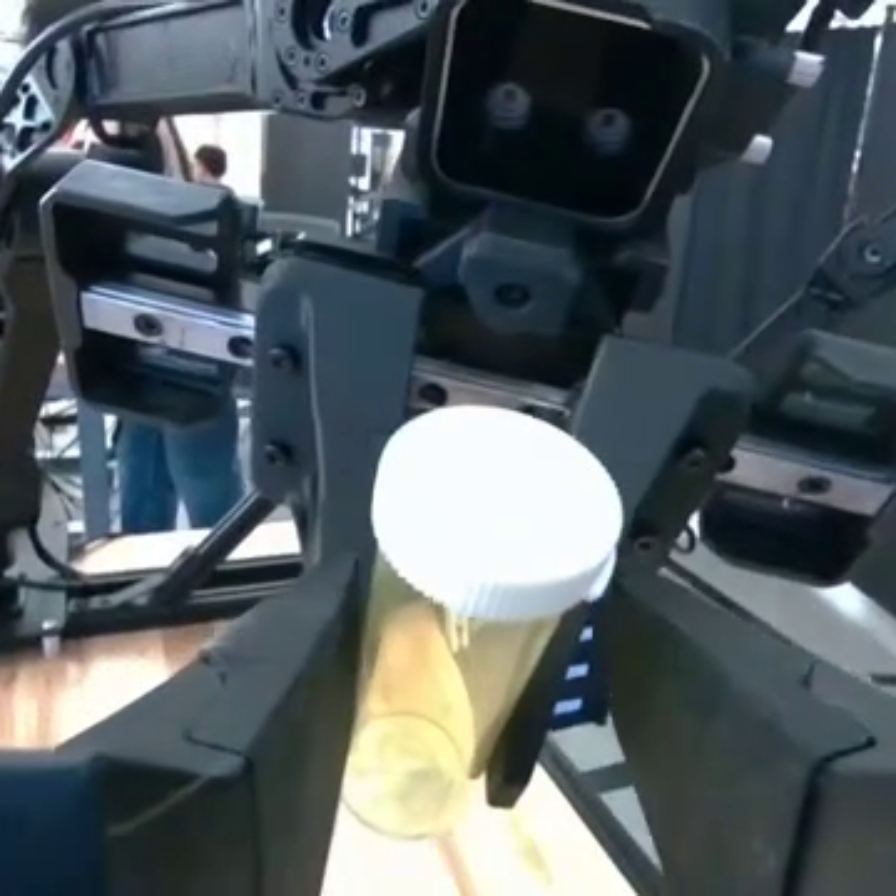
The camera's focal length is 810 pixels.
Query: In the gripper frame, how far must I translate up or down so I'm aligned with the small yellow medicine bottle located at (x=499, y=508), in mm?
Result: 17 mm up
